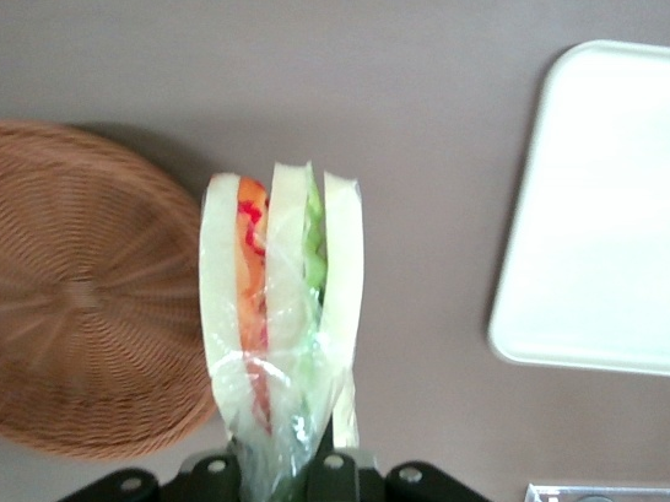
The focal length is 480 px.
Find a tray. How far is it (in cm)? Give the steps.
Pixel: (631, 205)
Edge pixels: (612, 370), (641, 45)
Span in the image = sqrt((641 - 612)**2 + (370 - 45)**2) = 326 px
True span ~ 27.5 cm
Distance = focal length * true span / span in the image = 480 * 27.5 / 326 = 40.5 cm
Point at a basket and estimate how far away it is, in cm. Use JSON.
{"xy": [65, 292], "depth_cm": 40.4}
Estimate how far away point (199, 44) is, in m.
0.345
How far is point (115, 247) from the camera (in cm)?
38.6
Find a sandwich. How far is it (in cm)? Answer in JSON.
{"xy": [280, 292], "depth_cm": 13.3}
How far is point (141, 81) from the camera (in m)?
0.354
